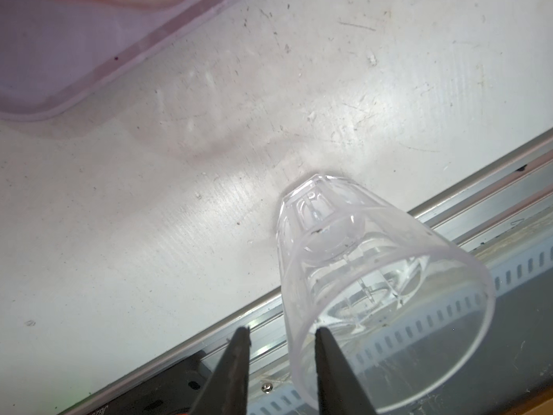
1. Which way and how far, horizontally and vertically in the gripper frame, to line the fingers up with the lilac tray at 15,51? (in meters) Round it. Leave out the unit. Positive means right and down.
-0.11, -0.09
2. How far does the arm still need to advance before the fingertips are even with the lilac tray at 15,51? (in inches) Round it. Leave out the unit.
3
